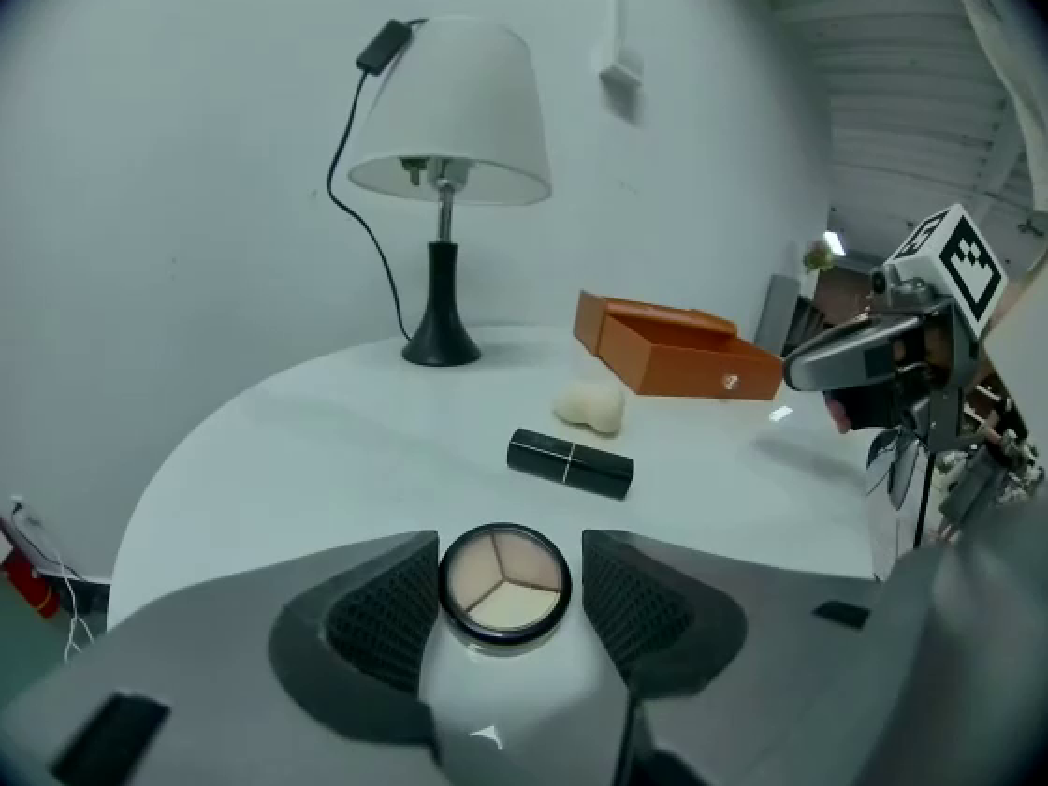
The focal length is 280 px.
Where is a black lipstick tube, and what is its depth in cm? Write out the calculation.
Pixel: (571, 463)
Opposite edges: (507, 446), (631, 481)
Size in pixels = sqrt((631 - 507)^2 + (481 - 446)^2) = 129 px
Physical size: about 7.5 cm
Depth = focal length * physical size / size in pixels = 280 * 7.5 / 129 = 16.3 cm
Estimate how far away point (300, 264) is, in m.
0.343
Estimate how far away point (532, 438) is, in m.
0.168
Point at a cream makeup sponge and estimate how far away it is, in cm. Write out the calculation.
Pixel: (590, 405)
Opposite edges: (560, 394), (622, 413)
Size in pixels = sqrt((622 - 560)^2 + (413 - 394)^2) = 65 px
Physical size: about 5.0 cm
Depth = focal length * physical size / size in pixels = 280 * 5.0 / 65 = 21.5 cm
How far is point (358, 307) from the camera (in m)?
0.410
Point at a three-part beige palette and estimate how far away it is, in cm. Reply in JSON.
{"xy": [506, 592], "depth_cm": 8.7}
